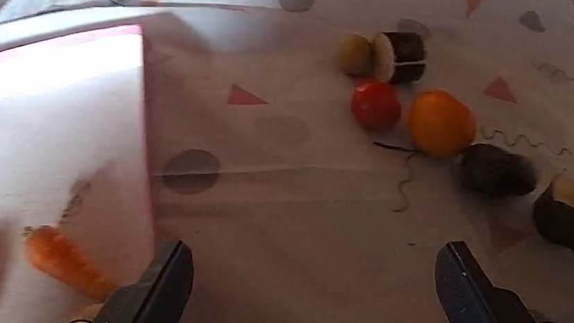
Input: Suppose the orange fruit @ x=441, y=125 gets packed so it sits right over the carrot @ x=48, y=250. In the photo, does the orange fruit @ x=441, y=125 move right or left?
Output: Left.
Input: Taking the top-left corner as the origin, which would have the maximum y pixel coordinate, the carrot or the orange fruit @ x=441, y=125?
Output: The carrot.
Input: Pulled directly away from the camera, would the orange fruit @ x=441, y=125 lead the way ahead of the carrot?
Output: Yes.
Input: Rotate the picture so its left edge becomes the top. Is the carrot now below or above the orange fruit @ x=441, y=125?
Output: Above.
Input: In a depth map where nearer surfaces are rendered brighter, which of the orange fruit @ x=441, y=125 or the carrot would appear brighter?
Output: The carrot.
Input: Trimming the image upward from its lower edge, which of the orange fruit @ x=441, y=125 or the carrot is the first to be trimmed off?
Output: The carrot.
